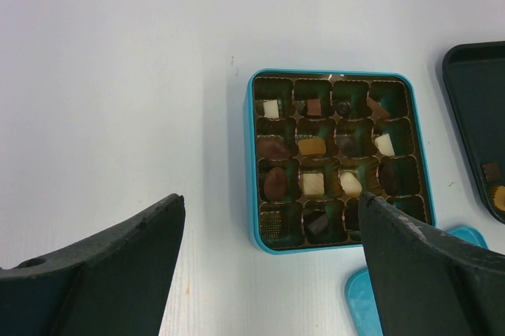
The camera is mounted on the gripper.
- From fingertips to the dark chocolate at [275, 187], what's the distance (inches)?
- About 7.1 inches.
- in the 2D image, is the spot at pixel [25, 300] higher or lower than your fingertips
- In the 2D image, the spot at pixel [25, 300] appears lower than the fingertips.
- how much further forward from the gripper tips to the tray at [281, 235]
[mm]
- Something like 64 millimeters.
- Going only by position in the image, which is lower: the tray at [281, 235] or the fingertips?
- In the image, the tray at [281, 235] appears lower than the fingertips.
